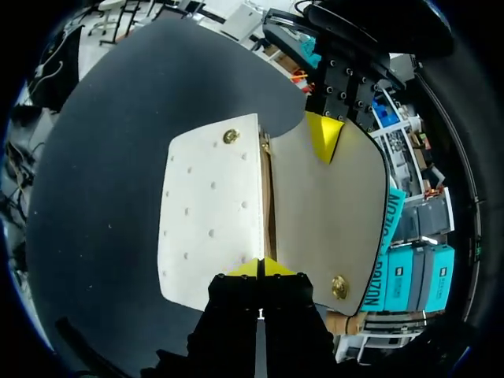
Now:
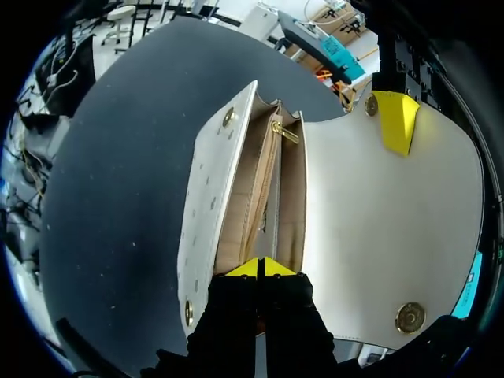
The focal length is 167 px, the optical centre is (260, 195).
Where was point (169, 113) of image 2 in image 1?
[146, 112]
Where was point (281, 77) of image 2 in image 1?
[252, 78]
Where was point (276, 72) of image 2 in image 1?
[247, 73]
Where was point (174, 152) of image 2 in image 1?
[148, 147]
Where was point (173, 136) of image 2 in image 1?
[148, 133]
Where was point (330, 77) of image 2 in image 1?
[305, 78]
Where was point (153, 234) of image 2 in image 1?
[128, 218]
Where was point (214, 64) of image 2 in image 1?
[190, 65]
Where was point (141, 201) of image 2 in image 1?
[118, 189]
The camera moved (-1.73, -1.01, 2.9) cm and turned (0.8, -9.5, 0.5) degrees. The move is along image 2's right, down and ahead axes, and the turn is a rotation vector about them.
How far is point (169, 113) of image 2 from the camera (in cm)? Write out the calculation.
Match in image 1: (146, 112)
Lens distortion: too large to triangulate
Estimated depth ~ 19.1 cm
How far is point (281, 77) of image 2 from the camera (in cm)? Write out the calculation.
Match in image 1: (252, 78)
Lens distortion: too large to triangulate
Estimated depth ~ 36.6 cm
